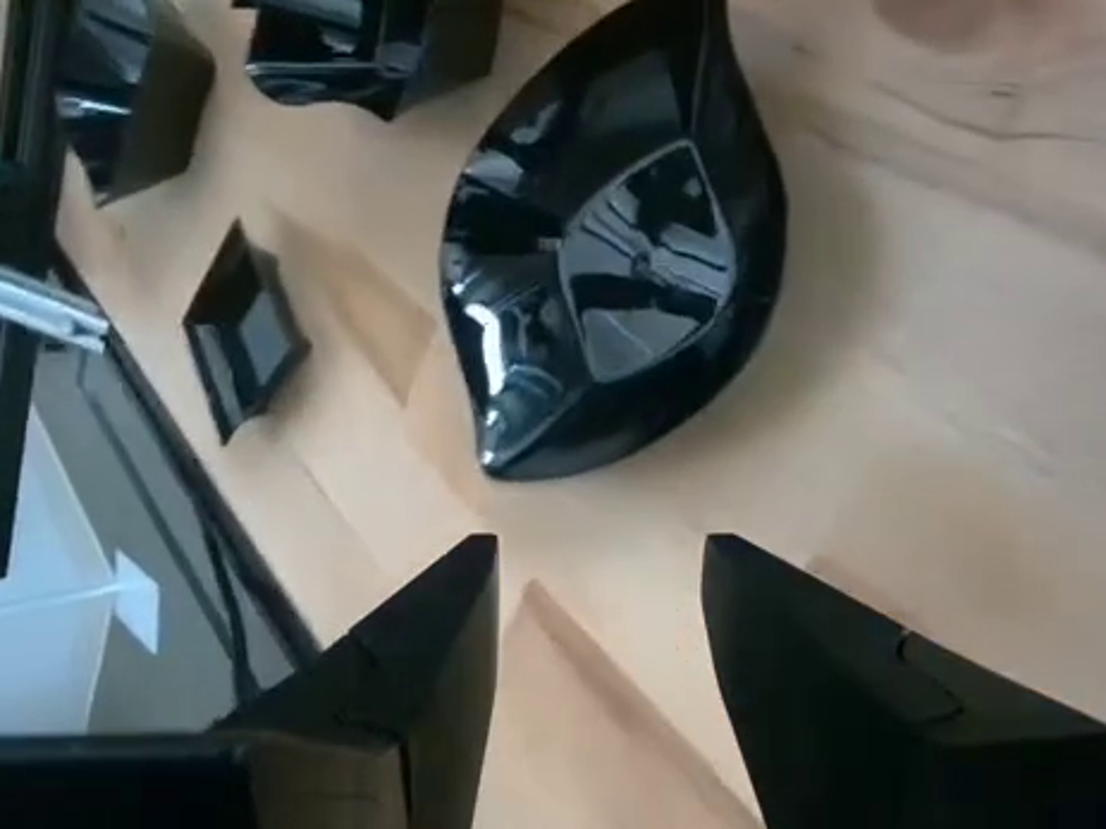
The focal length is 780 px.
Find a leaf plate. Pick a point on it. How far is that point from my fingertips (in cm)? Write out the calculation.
Where the fingertips would meet: at (613, 562), depth ≈ 10.9 cm
Leaf plate: at (607, 240), depth ≈ 14.5 cm
Ahead = object depth − fingertip depth = 14.5 − 10.9 = 3.6 cm
Right of the fingertips ≈ 0.3 cm
Down from the fingertips ≈ -5.4 cm
Total distance = √(ahead² + right² + down²) = √(3.6² + 0.3² + (-5.4)²) = 6.5 cm
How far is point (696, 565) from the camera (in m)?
0.174
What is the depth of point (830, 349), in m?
0.152
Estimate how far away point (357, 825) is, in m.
0.048
